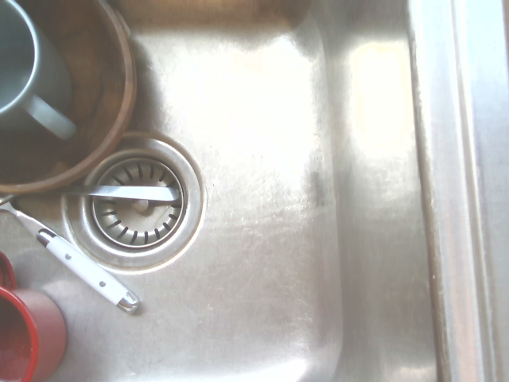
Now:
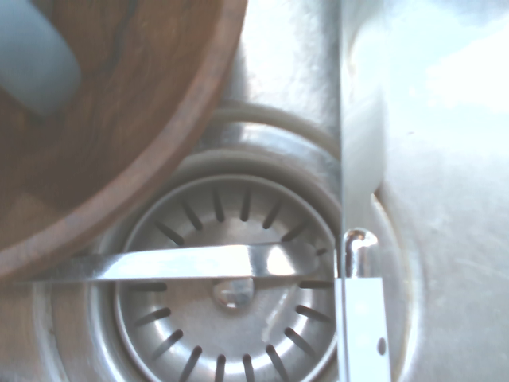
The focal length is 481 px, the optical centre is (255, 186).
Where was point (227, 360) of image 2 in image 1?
[138, 232]
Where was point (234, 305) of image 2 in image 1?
[139, 209]
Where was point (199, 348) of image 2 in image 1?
[127, 227]
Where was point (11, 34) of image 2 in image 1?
[54, 121]
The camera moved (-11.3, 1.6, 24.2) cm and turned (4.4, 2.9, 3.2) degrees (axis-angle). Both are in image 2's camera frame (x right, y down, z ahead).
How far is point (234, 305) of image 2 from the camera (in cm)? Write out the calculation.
In image 1: (139, 209)
Lens distortion: small
Corrected for the turn = (139, 209) rotated by (-4.4, -2.9, -3.2) degrees = (115, 254)
Disparity in x = 115 - 234 = -119 px
Pixels from centre = 115 - 255 = -140 px
Depth = (focal length · move right - pixels from centre · move ahead) / disparity = (481 · (-11.3) - (-140) · 24.2) / (-119) = (-5435.3 - (-3388)) / (-119) = -2047.3 / (-119) = 17.2 cm
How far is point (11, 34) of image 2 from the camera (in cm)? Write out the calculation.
In image 1: (54, 121)
Lens distortion: small
Corrected for the turn = (54, 121) rotated by (-4.4, -2.9, -3.2) degrees = (24, 169)
Disparity in y = 169 - 34 = 135 px
Pixels from centre = 169 - 186 = -17 px
Depth = (focal length · move down - pixels from centre · move ahead) / disparity = (481 · 1.6 - (-17) · 24.2) / 135 = (769.6 - (-411.4)) / 135 = 1181 / 135 = 8.7 cm
